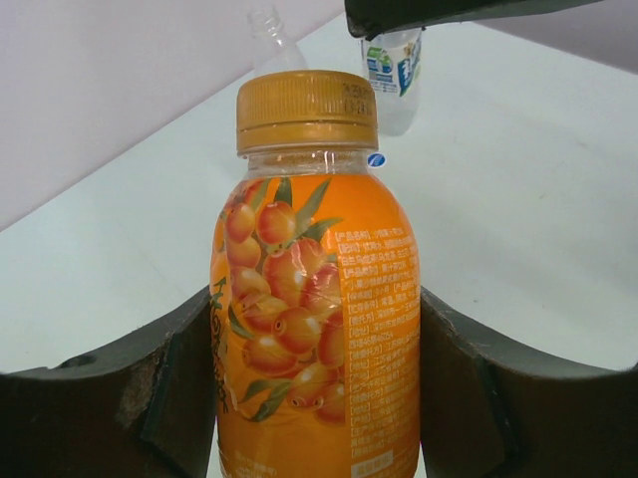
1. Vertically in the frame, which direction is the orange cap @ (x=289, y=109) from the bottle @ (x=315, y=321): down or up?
up
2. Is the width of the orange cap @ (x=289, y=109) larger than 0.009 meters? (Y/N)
Y
